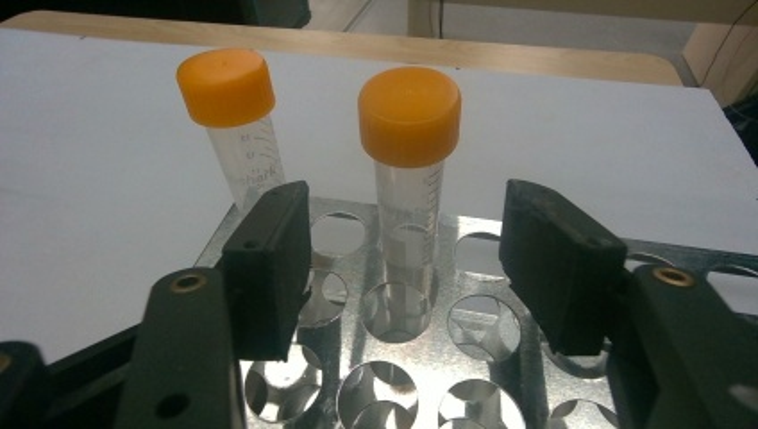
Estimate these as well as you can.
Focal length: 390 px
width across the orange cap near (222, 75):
19 mm
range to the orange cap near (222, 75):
87 mm
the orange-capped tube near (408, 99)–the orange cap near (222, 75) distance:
43 mm
